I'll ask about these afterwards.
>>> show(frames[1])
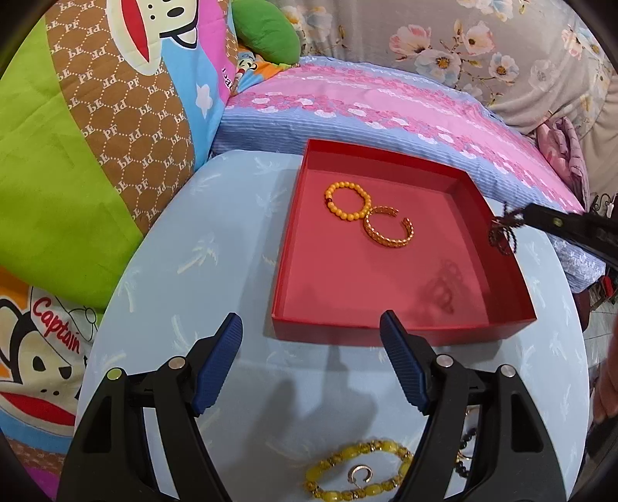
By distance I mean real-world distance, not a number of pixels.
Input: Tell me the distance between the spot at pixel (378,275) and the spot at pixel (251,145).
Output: 317 mm
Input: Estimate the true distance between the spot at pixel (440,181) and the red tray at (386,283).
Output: 202 mm
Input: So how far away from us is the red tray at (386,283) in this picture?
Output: 215 mm
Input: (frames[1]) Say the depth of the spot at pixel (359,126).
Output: 355 mm
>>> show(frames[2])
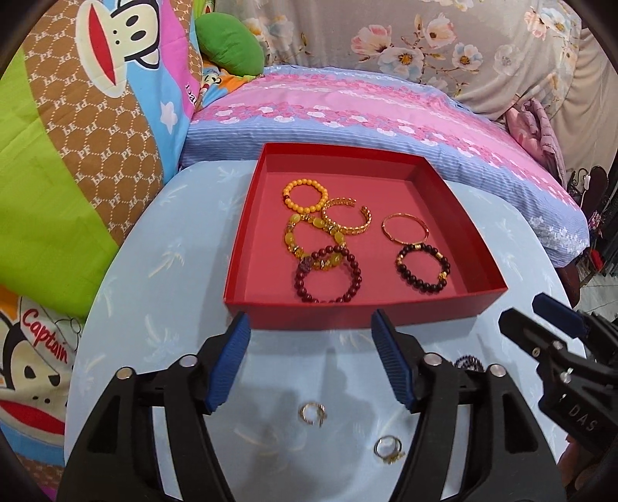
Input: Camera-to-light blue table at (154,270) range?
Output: 209 mm
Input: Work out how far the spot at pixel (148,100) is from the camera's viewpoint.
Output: 232 mm
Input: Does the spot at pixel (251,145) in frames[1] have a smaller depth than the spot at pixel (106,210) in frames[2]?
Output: No
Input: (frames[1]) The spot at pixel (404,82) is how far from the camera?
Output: 713 mm
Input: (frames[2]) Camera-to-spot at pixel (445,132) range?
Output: 474 mm
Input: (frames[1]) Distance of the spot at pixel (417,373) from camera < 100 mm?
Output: Yes
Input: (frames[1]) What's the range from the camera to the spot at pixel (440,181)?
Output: 304 mm
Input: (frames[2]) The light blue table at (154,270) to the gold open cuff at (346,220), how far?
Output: 221 mm
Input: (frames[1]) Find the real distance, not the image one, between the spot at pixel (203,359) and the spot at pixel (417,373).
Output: 75 mm
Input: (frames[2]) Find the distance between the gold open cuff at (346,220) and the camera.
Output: 273 mm
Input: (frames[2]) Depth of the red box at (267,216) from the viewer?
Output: 268 mm
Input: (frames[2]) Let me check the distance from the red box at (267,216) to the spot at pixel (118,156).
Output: 213 mm
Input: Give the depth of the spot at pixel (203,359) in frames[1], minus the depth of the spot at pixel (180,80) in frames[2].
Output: -244 mm
